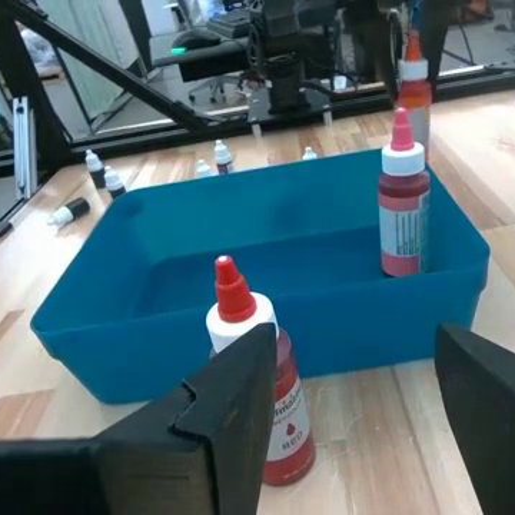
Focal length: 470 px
gripper axis vs the white cap @ <222, 331>: inside 30mm? (Y/N) N.
how much distance between gripper fingers and the blue tray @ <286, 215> Close to 309mm.
26mm forward along the gripper axis — would that still leave it short of the white cap @ <222, 331>? (Y/N) Y.
How far forward until the jaws are level with the red-capped bottle @ <242, 309>? 60mm forward.
Is the gripper pointing at the red-capped bottle @ <242, 309> tightly enough, meaning within 30mm? (Y/N) N.
